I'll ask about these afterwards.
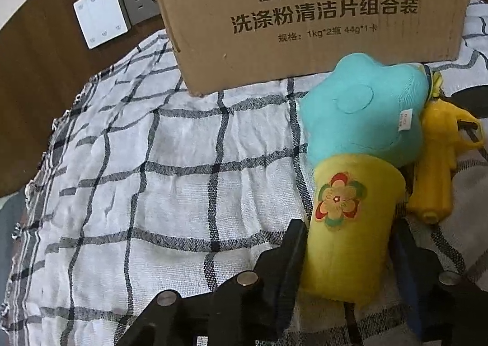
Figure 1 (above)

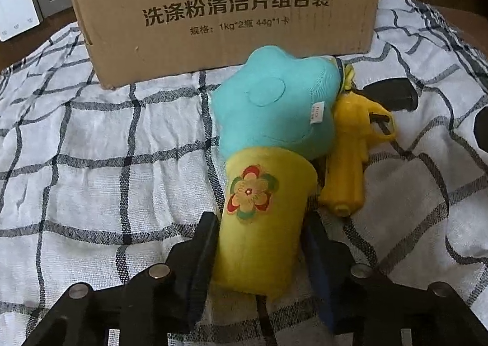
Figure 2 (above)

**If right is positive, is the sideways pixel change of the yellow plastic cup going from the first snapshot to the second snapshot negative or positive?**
negative

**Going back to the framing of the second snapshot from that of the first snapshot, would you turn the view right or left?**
right

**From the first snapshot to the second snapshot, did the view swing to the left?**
no

